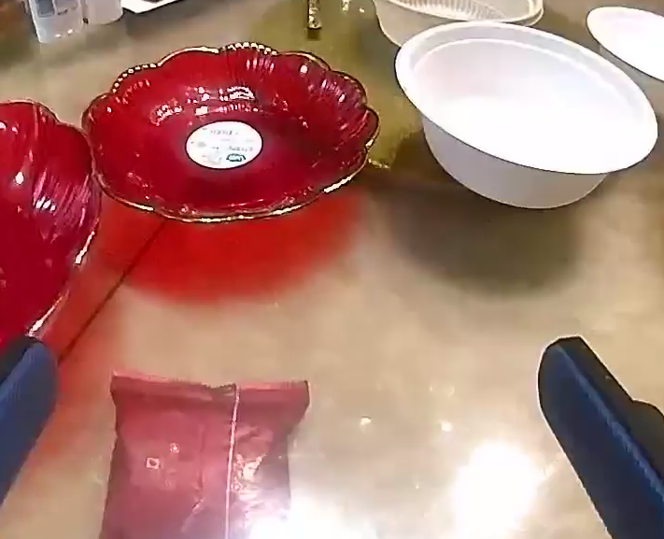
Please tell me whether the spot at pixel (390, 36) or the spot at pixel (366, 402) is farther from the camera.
The spot at pixel (390, 36) is the farther one.
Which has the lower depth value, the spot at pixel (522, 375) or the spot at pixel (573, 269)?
That would be the spot at pixel (522, 375).
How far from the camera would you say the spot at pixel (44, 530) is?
Somewhere near 20.5 centimetres.
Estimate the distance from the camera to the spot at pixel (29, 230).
The depth is 25.8 centimetres.
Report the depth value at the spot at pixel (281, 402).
The depth is 23.6 centimetres.
